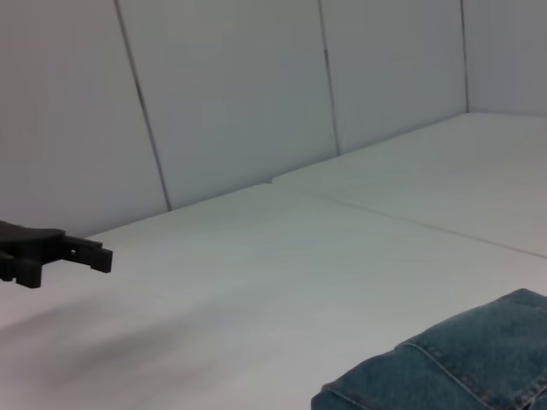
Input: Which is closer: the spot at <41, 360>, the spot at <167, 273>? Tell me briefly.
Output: The nearer one is the spot at <41, 360>.
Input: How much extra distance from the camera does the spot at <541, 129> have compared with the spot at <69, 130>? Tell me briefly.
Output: Depth difference is 15.7 centimetres.
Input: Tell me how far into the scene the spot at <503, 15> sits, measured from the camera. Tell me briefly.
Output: Around 113.9 centimetres.
